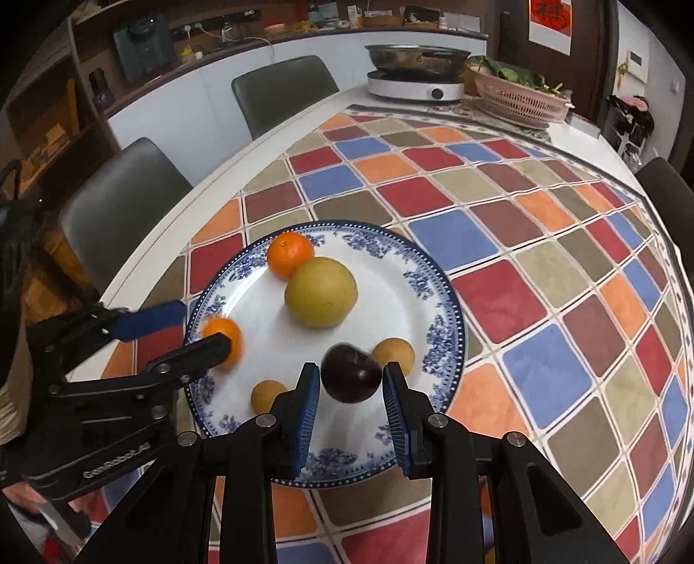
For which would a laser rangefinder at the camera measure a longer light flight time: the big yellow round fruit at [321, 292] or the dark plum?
the big yellow round fruit
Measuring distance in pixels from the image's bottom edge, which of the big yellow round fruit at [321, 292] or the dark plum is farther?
the big yellow round fruit
